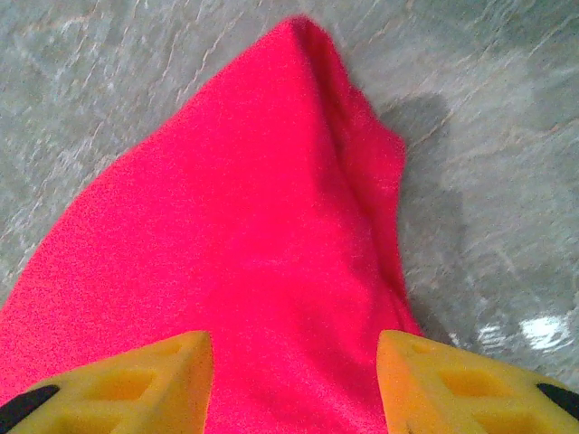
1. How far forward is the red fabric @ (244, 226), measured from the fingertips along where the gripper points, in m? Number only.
0.065
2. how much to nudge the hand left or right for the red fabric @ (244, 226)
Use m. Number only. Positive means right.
-0.021
